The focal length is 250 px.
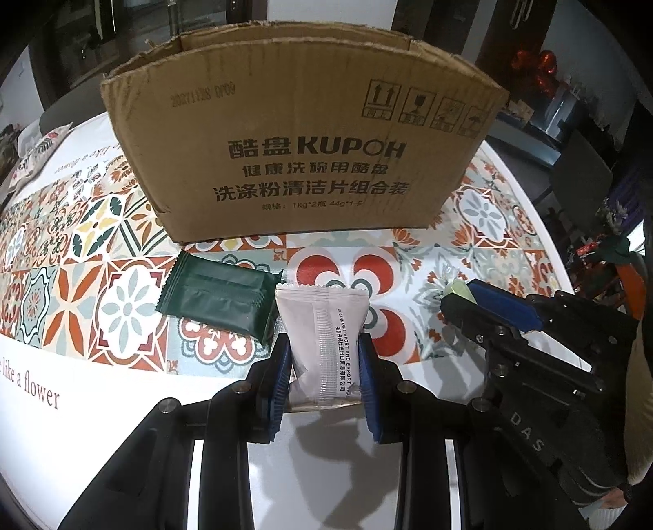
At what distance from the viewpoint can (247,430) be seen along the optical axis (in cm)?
6.5

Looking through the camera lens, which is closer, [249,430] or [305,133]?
[249,430]

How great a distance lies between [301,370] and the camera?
0.334ft

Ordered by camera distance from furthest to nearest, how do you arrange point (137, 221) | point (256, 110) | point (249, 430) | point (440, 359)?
point (137, 221)
point (440, 359)
point (256, 110)
point (249, 430)

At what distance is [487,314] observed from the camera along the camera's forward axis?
0.363 feet

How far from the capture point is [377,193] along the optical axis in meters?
0.17

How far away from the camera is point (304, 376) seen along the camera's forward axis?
0.10 metres

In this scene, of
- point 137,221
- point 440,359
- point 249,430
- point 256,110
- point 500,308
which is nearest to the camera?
point 249,430

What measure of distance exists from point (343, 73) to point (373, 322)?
158mm

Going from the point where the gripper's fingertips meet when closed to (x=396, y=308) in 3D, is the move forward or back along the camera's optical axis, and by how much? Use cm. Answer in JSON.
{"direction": "forward", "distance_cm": 5.4}

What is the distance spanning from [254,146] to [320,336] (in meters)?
0.10

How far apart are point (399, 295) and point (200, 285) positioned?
15.0cm

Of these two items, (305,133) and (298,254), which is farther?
(298,254)

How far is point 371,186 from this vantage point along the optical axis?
0.16 metres

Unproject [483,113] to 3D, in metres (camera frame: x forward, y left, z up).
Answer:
(0.105, -0.097, 0.100)

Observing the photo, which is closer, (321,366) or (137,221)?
(321,366)

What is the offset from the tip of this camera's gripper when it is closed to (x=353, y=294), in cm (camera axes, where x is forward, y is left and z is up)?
(0.5, -1.7, 2.5)

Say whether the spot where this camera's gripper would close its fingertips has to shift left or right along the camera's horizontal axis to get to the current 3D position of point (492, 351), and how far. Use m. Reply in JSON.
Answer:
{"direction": "right", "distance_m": 0.077}

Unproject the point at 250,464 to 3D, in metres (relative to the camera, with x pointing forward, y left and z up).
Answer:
(0.124, 0.047, -0.121)

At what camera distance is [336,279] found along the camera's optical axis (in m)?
0.19

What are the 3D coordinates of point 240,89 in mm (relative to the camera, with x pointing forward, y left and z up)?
(87, 38, 86)

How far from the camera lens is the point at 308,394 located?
0.318ft

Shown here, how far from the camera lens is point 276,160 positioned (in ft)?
0.43

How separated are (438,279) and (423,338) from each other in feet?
0.18

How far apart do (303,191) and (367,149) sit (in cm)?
5.1

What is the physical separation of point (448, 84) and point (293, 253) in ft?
0.53

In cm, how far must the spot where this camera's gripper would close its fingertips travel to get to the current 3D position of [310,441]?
7.1
